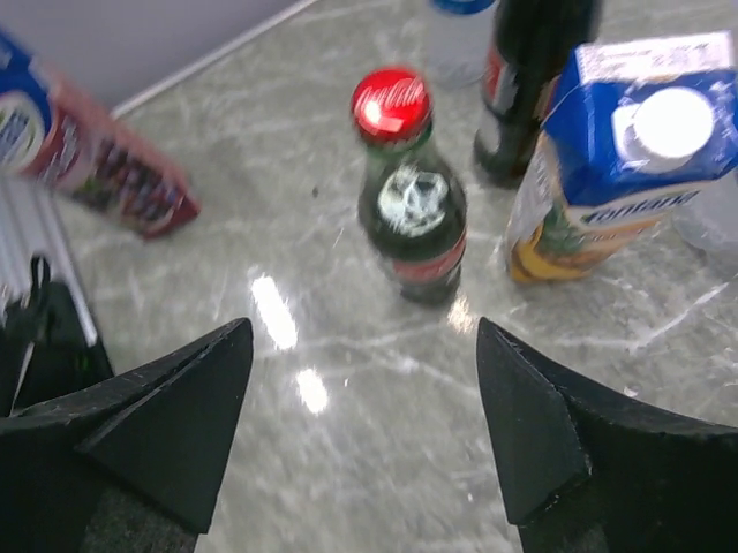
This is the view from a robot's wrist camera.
Question: Held up as a printed transparency and seen from its reverse side, which side of the Coca-Cola bottle at (536, 33) would the red cap at (390, 103) be on, right or left?
Answer: Right

Question: If I'm facing the camera, should I look to my right or left of the Coca-Cola bottle at (536, 33) to find the red cap at (390, 103)?
Answer: Right

Question: A person stands in front of the camera, facing it. Which of their hands, left or right, is nearer to the juice carton at (62, 143)?
Answer: Right

Question: After mirroring the image left-to-right, which would appear higher, the dark red-capped cola bottle at (413, 198) or the Coca-Cola bottle at (536, 33)?
Answer: The Coca-Cola bottle

Question: In a left-to-right scan of the image, is the juice carton at (62, 143) met before or after the midpoint?
Answer: Before

Question: Which would a lidar pulse from the camera bounce back from sooner: the dark red-capped cola bottle at (413, 198) or the red cap at (390, 103)?
Answer: The red cap

